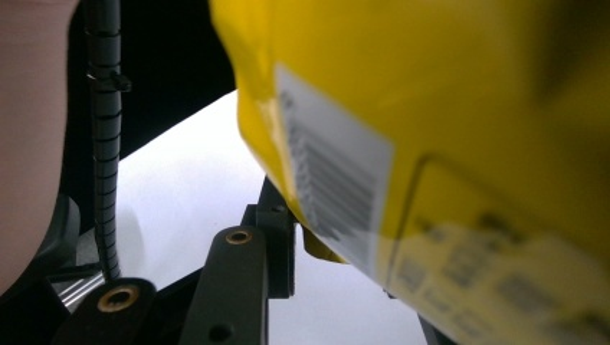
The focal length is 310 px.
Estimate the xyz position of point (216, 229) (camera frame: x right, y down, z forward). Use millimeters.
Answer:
(-76, 49, 270)

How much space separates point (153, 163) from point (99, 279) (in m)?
1.025

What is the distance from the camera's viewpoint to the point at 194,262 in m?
0.254

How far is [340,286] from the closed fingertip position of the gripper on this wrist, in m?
0.117

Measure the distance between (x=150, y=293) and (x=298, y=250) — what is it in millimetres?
176

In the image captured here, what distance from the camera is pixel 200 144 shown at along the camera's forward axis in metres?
0.360

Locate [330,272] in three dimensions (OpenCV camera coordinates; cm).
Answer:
(1.8, 6.9, 21.5)

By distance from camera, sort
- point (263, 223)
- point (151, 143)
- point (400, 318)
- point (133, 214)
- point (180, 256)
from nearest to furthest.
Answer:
1. point (263, 223)
2. point (400, 318)
3. point (180, 256)
4. point (133, 214)
5. point (151, 143)

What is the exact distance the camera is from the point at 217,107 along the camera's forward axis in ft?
1.320

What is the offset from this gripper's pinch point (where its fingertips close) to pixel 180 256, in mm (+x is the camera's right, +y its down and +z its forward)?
(-113, 65, 150)

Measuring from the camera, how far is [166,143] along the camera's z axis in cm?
38.4

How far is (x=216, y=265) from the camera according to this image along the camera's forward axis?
6.9 centimetres

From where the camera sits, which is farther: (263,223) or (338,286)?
(338,286)

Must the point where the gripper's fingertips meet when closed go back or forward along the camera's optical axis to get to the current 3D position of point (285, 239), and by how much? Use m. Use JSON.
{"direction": "back", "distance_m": 0.026}

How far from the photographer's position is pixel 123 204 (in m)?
0.331

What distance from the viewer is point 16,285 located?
0.224m

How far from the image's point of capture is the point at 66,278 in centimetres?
114.0

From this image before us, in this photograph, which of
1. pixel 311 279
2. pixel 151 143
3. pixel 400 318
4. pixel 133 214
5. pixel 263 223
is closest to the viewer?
pixel 263 223

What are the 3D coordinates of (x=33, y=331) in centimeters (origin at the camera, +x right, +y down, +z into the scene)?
(-25.3, 14.9, 29.2)

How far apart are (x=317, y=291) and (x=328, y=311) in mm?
16

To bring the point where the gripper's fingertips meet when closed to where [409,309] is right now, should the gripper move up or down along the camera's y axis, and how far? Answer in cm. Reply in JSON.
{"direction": "down", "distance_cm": 7.5}

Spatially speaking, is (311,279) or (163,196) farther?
(163,196)

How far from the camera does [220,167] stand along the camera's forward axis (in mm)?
323

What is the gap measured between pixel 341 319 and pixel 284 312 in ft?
0.128

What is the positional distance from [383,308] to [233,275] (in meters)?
0.151

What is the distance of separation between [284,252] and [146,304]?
1.40 inches

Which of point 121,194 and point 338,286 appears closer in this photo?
point 338,286
